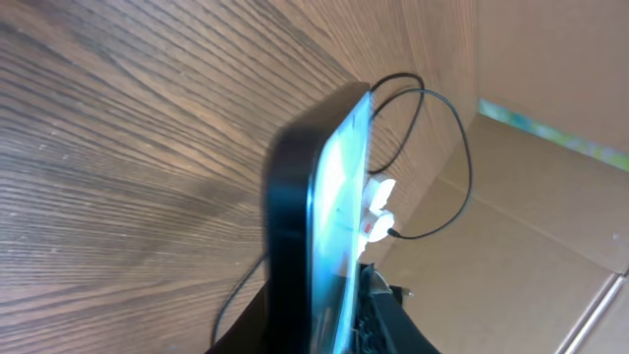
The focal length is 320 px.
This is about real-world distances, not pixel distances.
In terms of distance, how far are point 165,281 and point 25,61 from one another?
21.6 centimetres

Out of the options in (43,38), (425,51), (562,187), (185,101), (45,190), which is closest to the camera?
(43,38)

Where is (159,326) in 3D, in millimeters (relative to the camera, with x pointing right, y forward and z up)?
(-163, 330, -156)

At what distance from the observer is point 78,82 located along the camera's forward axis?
0.579ft

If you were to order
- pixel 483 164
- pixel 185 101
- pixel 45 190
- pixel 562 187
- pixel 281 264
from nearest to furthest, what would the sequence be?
pixel 281 264, pixel 45 190, pixel 185 101, pixel 562 187, pixel 483 164

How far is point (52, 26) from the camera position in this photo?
15.8cm

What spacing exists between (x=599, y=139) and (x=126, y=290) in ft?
2.962

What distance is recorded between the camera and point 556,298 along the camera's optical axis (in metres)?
0.711

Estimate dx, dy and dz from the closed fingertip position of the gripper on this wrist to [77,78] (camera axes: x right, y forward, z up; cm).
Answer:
(-13.1, 8.0, 8.9)

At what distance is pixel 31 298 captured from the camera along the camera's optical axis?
21.6cm

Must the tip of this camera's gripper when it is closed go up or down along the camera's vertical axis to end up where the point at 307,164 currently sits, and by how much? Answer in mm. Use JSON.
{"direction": "up", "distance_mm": 36}

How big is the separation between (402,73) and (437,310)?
643 millimetres

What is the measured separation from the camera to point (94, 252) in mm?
234

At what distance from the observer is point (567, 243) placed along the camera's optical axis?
722 millimetres

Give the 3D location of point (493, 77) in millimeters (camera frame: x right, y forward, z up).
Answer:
(394, 700, 222)

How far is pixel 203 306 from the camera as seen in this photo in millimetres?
371

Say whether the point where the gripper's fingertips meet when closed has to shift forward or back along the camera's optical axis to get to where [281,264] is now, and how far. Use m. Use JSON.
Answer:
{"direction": "back", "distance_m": 0.040}

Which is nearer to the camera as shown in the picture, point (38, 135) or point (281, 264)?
point (281, 264)

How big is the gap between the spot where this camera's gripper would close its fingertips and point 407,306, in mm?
864

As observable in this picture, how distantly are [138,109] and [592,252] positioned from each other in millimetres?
904

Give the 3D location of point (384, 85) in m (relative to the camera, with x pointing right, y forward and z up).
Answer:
(0.093, 0.431, 0.125)

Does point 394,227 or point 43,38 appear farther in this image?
point 394,227

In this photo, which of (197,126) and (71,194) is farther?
(197,126)

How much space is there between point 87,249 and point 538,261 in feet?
2.846

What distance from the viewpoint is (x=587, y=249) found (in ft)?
2.313

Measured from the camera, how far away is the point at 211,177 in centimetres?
28.4

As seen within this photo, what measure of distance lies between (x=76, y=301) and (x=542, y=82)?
79.0cm
